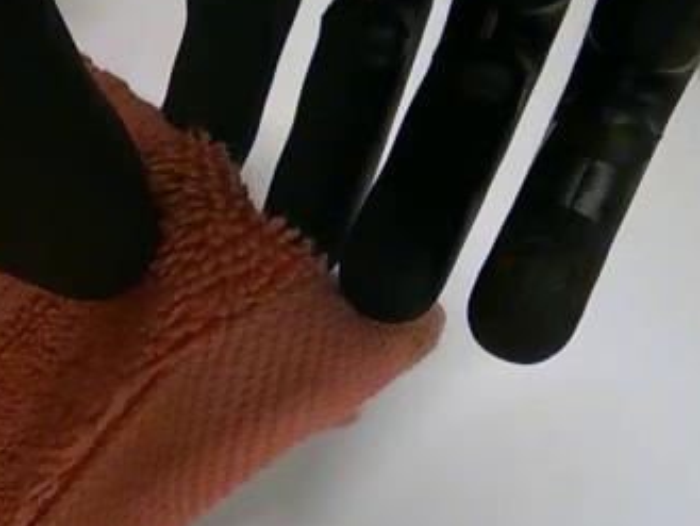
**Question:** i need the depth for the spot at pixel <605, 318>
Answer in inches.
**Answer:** Roughly 12.1 in

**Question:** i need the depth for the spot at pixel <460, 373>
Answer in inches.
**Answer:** Roughly 9.4 in

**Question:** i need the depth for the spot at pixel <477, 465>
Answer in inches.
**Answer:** Roughly 8.8 in

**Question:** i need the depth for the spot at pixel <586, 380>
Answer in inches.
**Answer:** Roughly 11.1 in

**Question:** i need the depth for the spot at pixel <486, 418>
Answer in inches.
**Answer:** Roughly 9.3 in

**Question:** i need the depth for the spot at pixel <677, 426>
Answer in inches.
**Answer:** Roughly 12.2 in

